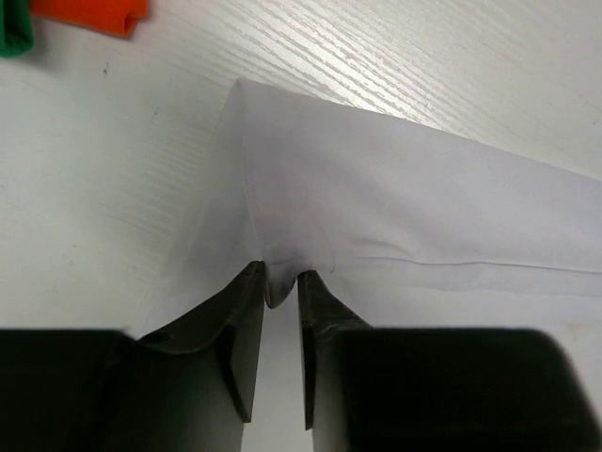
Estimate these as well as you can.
Input: how far past the point at x=215, y=48 is the point at x=32, y=252, depth-wise
Give it in mm. No need to be exact.
Output: approximately 27 mm
Input: Which is the far one, the point at x=48, y=88 or the point at x=477, y=350?
Output: the point at x=48, y=88
Input: Let me know whether the point at x=393, y=87 is farther from the camera than 62 mm.
Output: yes
